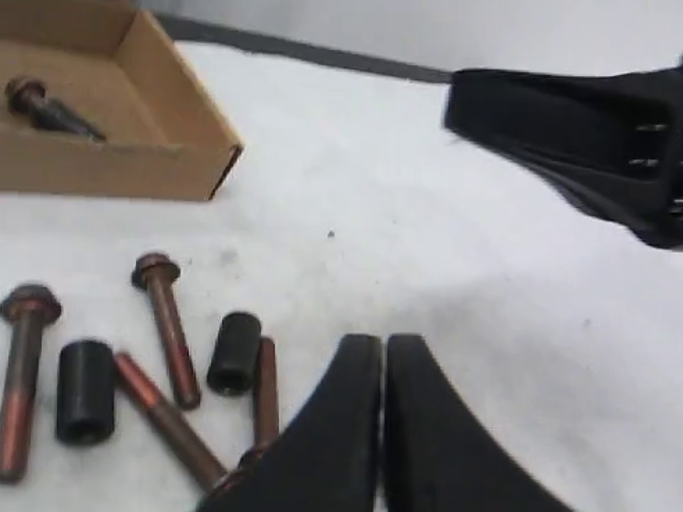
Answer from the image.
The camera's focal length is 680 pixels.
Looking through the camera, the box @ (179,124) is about 398 millimetres away.
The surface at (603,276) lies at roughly 546 millimetres from the camera.
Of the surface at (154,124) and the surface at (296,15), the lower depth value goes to the surface at (154,124).
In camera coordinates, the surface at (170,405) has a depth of 252 millimetres.
